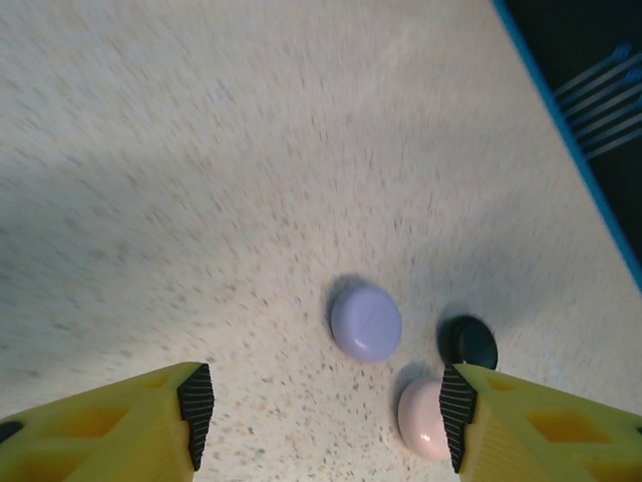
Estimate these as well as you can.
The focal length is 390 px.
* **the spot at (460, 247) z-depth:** 345 mm.
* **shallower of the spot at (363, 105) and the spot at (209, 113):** The spot at (209, 113).
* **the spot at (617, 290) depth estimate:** 481 mm.
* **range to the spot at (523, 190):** 440 mm.
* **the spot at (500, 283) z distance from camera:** 357 mm.
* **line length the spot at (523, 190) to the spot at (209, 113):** 356 mm.
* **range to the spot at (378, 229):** 299 mm.
